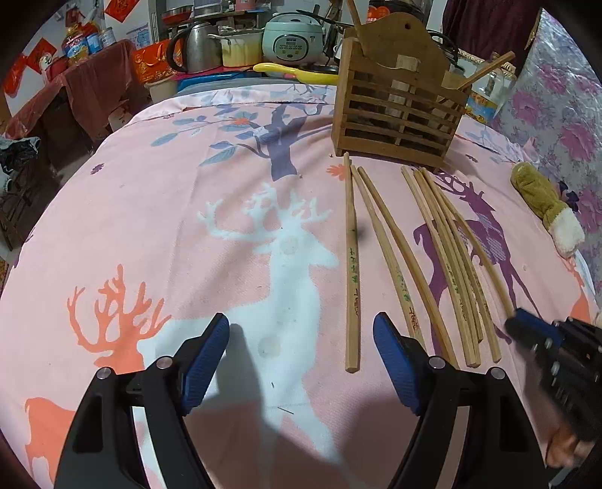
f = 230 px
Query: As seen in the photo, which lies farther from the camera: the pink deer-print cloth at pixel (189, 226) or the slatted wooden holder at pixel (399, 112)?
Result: The slatted wooden holder
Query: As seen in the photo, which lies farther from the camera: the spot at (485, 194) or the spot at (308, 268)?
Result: The spot at (485, 194)
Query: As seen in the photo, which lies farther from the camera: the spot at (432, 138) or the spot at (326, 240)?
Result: The spot at (432, 138)
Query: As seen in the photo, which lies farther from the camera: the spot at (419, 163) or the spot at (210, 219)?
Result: The spot at (419, 163)
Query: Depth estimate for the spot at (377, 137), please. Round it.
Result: 23 centimeters
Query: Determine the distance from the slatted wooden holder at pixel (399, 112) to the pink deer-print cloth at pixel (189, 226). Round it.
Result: 23 centimeters
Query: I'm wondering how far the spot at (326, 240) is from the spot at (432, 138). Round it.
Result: 20 centimeters
